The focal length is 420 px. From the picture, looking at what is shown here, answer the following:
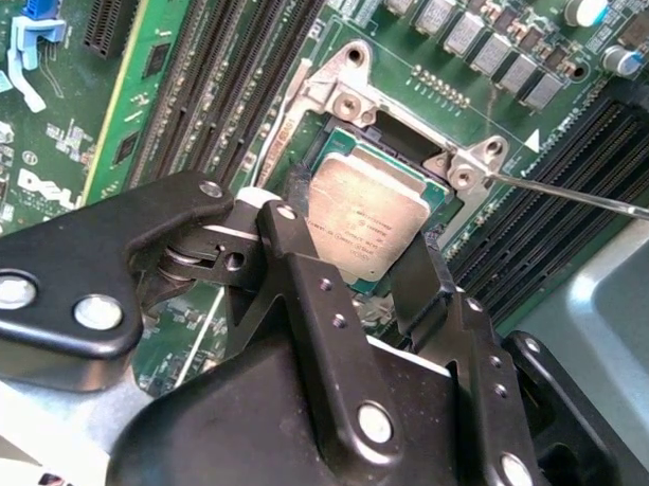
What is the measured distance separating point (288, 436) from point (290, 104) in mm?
105

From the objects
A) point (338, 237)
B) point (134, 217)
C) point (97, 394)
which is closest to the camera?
point (97, 394)

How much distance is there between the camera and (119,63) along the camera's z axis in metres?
0.131

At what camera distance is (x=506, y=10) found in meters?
0.120

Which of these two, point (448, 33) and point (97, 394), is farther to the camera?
point (448, 33)

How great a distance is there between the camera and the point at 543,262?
16.3 cm

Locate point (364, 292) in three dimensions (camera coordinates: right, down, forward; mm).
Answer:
(16, 20, 167)

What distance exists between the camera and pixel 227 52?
0.127m

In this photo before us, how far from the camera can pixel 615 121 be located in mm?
134

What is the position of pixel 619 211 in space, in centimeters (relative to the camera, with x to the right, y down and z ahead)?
(7.0, -0.8, 9.9)

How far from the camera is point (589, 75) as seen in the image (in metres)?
0.129

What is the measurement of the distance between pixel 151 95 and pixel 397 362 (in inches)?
4.17

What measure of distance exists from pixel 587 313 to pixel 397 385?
0.118 meters

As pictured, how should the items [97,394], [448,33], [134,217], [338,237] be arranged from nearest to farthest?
1. [97,394]
2. [134,217]
3. [448,33]
4. [338,237]

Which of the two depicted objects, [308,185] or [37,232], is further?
[308,185]

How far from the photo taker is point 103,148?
113 mm

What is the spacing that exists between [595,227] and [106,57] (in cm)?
17.6

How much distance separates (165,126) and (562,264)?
0.157 m

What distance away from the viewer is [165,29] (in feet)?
0.363

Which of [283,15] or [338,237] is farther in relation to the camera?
[338,237]

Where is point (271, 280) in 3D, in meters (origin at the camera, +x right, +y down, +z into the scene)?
(-0.011, 0.008, 0.091)

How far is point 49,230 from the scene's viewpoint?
0.223ft

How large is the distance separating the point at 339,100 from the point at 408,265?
0.059 m
